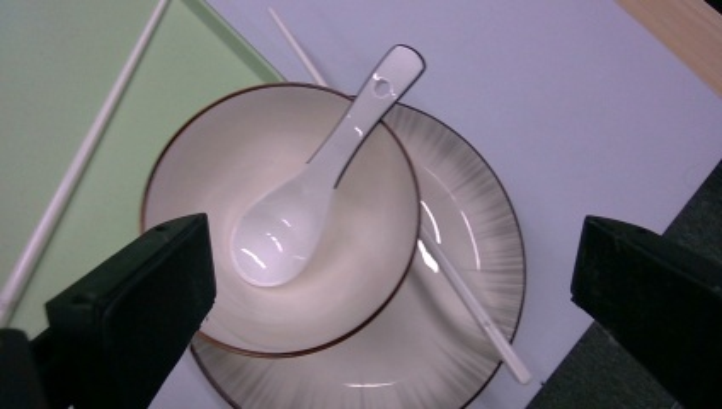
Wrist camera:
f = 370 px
| the surface at (x=46, y=34) distance from lens | 9.4 inches. |
| bowl (x, y) | (x=366, y=242) |
| the white spoon at (x=319, y=183) depth (from camera) | 6.9 inches. |
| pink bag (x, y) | Not visible. |
